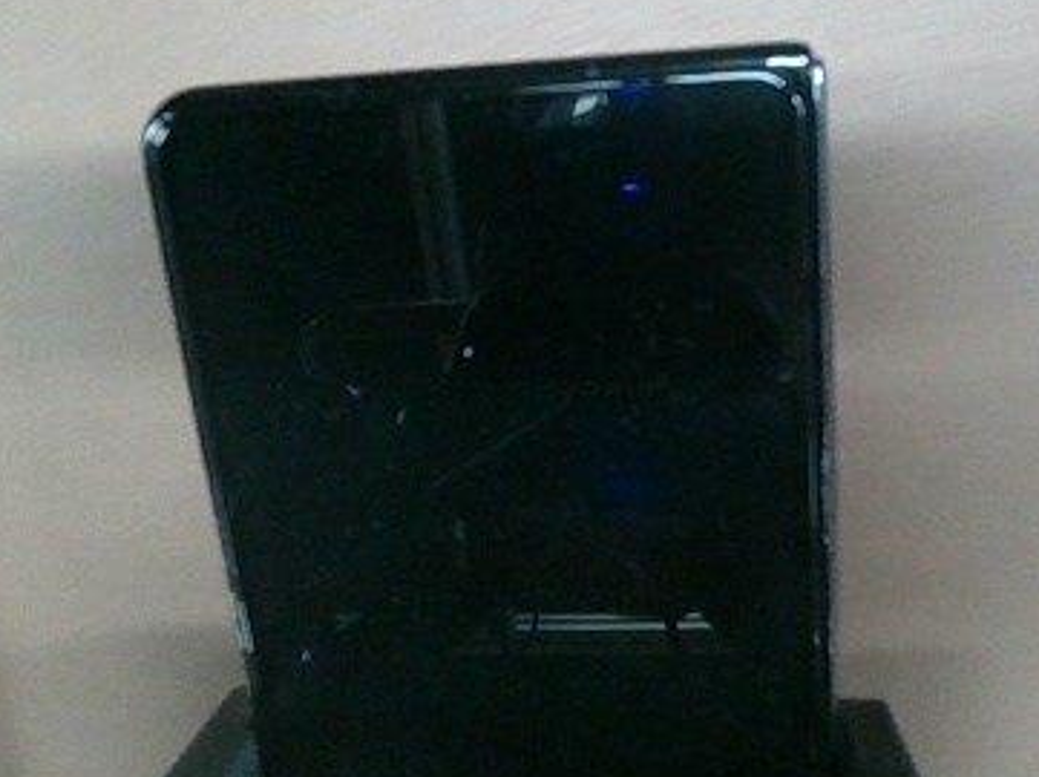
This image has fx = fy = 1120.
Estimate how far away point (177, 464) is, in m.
0.169
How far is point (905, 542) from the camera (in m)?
0.169
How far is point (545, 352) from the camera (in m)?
0.122
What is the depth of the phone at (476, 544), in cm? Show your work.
Physical span ≈ 7.1 cm
Endpoints: (227, 564), (830, 518)
Span in pixels = √((830 − 227)² + (564 − 518)²) = 605 px
Depth = focal length × physical span ÷ span in pixels = 1120 × 7.1 ÷ 605 = 13.1 cm
